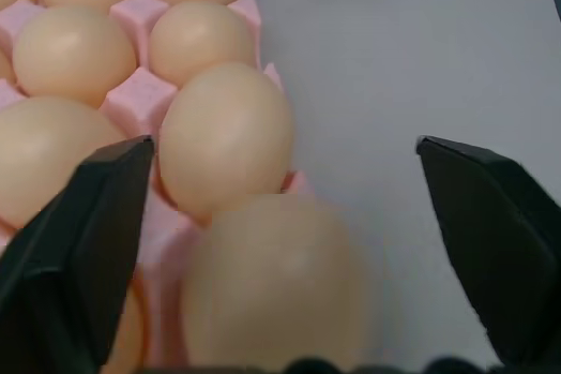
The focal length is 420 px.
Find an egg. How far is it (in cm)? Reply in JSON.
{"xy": [226, 140], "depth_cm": 10.7}
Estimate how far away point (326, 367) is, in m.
0.06
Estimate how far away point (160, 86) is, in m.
0.14
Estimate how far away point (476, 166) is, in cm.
8.1
